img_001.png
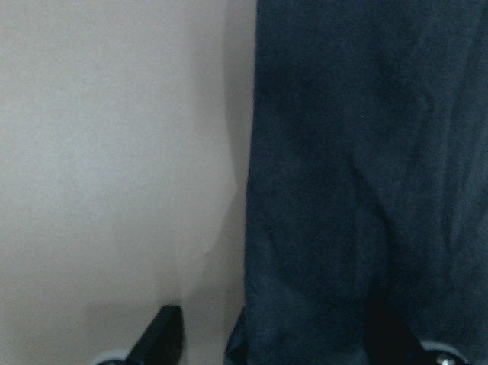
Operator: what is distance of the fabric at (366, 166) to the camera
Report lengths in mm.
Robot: 129 mm
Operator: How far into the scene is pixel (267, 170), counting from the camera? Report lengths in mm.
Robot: 131 mm
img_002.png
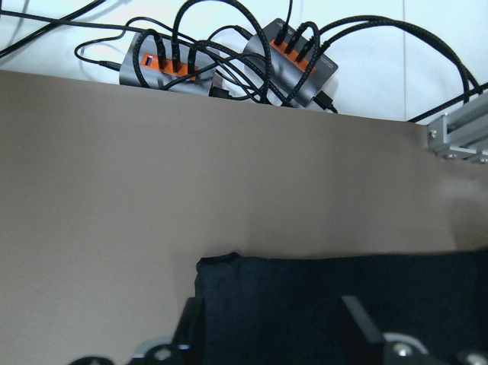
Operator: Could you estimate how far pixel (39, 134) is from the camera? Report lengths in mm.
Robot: 270 mm
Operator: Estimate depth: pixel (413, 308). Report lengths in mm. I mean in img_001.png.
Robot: 134 mm
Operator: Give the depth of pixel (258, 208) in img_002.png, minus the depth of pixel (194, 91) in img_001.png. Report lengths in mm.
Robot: 146 mm
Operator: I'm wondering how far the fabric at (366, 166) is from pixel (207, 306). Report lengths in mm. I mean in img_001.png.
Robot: 81 mm
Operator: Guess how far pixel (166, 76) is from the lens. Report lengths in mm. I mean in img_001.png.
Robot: 130 mm
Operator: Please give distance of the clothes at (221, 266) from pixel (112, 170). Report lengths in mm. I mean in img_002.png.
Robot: 111 mm
